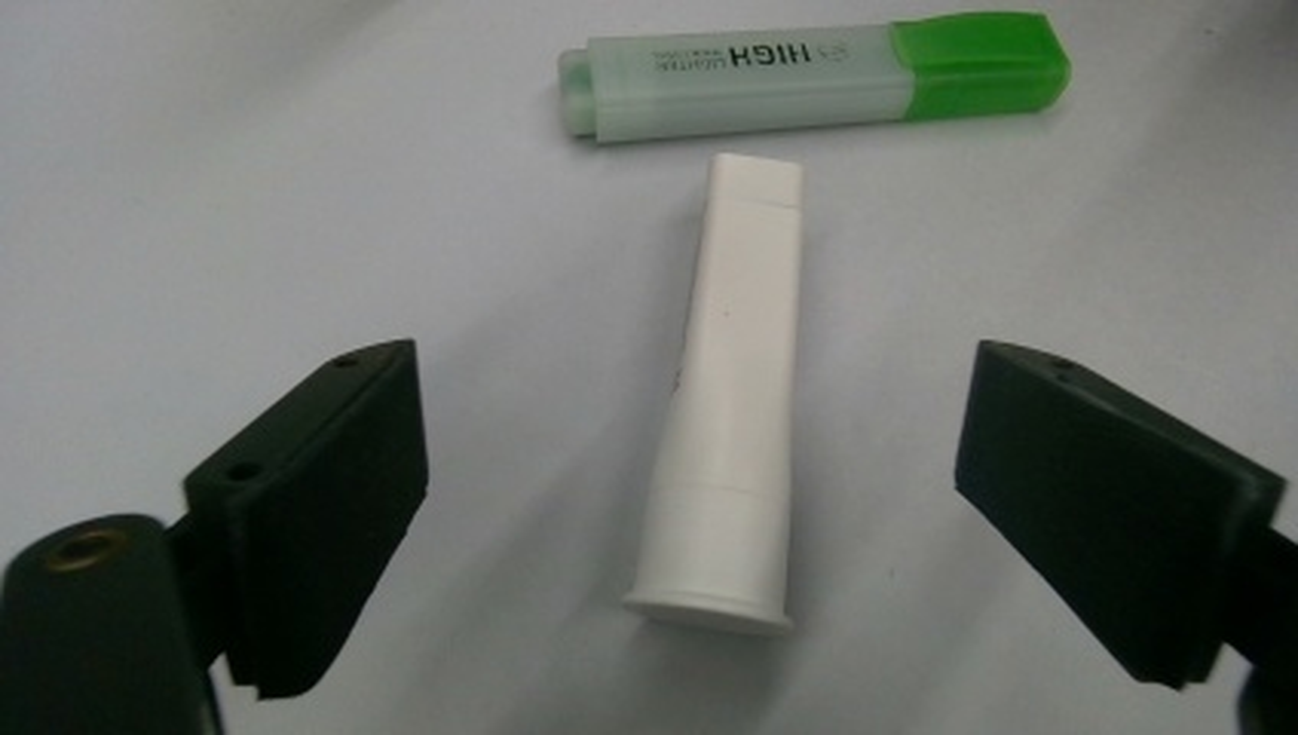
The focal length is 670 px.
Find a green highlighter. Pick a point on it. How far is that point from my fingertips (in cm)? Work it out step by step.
Where the fingertips would meet: at (705, 412), depth ≈ 11.4 cm
Green highlighter: at (965, 65), depth ≈ 15.7 cm
Ahead = object depth - fingertip depth = 15.7 - 11.4 = 4.3 cm
Right of the fingertips ≈ 6.6 cm
Down from the fingertips ≈ -7.9 cm
Total distance = sqrt(ahead^2 + right^2 + down^2) = sqrt(4.3^2 + 6.6^2 + (-7.9)^2) = 11.2 cm
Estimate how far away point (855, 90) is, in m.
0.156
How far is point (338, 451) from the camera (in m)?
0.074
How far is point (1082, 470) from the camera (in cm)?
7.8
